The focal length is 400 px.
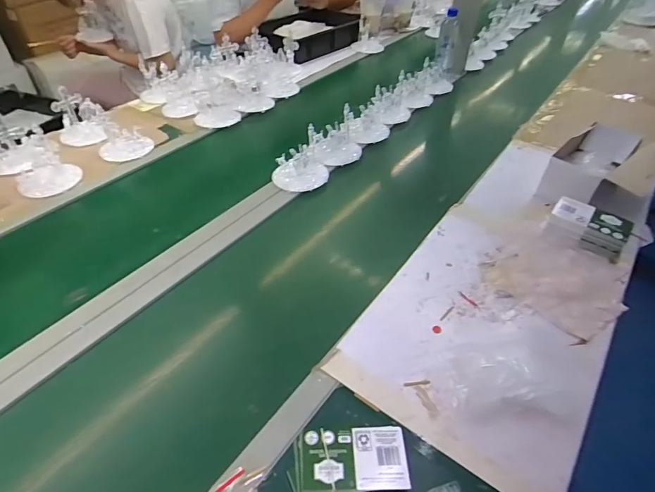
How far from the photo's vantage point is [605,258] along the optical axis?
731 millimetres

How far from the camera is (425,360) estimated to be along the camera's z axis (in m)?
0.605

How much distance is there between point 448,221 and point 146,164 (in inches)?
29.30

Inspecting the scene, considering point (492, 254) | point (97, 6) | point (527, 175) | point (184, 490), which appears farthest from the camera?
point (97, 6)

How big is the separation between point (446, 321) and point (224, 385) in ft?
1.184

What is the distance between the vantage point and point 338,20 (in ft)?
5.416

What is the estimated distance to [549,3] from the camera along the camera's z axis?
1.955 metres

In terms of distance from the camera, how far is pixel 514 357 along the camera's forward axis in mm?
563

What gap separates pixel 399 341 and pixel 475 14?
3.693ft

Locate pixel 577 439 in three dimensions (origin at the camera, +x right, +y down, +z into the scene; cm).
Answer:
(32.3, 25.0, 51.8)

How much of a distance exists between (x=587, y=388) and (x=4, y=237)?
939 millimetres

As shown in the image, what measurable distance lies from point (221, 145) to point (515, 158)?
0.750 metres

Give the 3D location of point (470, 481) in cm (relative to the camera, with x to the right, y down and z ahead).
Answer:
(17.2, 28.3, 48.2)

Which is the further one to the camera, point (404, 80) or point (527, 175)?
point (404, 80)

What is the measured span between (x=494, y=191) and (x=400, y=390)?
0.631 m

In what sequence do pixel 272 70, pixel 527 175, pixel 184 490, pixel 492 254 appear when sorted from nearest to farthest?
pixel 184 490
pixel 492 254
pixel 527 175
pixel 272 70

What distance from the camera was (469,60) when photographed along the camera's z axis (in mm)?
1477

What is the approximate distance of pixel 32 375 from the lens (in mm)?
608

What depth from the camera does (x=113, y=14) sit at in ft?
5.036

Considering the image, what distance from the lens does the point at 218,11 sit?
1.485m

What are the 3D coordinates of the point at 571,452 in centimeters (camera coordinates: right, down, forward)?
(31.3, 26.5, 51.5)

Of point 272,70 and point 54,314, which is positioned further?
point 272,70

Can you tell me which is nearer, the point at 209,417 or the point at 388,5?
the point at 209,417
